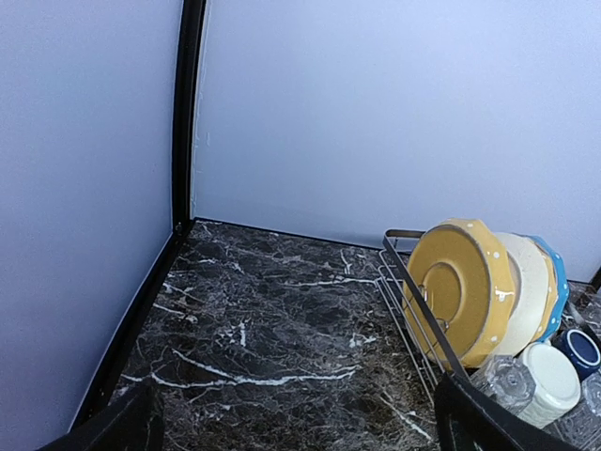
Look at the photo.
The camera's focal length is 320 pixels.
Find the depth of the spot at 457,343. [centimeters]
~32.0 cm
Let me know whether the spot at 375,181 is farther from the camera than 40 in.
no
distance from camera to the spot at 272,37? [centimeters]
~45.9 cm
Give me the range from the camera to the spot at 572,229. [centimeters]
~60.8 cm
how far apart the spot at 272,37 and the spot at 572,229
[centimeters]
~82.5 cm
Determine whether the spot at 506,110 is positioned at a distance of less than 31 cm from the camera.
no
